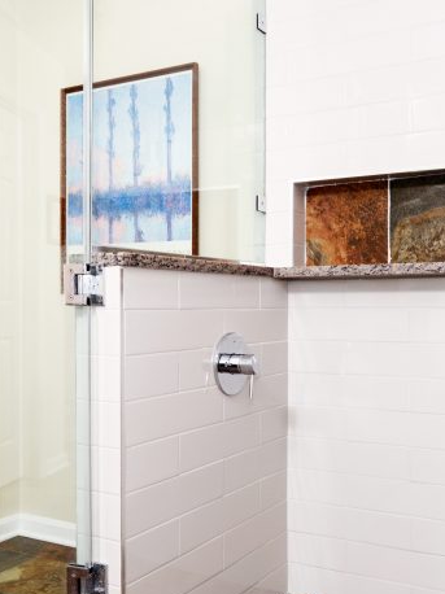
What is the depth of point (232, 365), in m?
1.795
